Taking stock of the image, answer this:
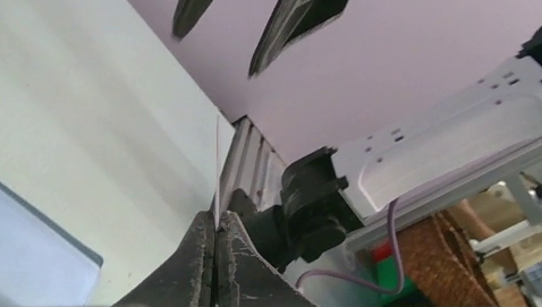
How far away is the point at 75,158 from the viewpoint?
0.404 metres

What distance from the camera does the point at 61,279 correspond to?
307 mm

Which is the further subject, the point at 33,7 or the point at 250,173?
the point at 250,173

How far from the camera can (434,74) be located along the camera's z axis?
764mm

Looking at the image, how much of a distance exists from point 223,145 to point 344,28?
25.2cm

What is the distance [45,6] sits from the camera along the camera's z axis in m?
0.487

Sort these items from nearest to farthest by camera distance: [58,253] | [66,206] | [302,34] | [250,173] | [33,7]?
[302,34], [58,253], [66,206], [33,7], [250,173]

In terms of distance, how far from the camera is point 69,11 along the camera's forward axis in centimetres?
52.1

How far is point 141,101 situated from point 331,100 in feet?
1.129

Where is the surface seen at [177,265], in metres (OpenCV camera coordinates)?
(-0.019, 0.023, 0.097)

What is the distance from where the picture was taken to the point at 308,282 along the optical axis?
26.07 inches

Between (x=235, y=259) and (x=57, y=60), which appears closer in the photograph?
(x=235, y=259)

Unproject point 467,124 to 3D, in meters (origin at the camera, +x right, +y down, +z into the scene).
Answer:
(0.166, -0.025, 0.435)

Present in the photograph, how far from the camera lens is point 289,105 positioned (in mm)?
800

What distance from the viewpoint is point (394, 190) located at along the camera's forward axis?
0.469m

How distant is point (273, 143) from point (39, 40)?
1.497 ft

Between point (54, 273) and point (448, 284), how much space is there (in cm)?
66.1

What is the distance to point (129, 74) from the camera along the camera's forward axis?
56.2 centimetres

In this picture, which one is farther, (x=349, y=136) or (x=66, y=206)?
(x=349, y=136)

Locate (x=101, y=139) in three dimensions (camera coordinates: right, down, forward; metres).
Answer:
(-0.161, -0.013, 0.448)

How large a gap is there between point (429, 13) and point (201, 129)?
366mm

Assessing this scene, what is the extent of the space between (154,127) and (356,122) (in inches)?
14.80

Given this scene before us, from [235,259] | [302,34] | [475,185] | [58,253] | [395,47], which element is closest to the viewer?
[235,259]
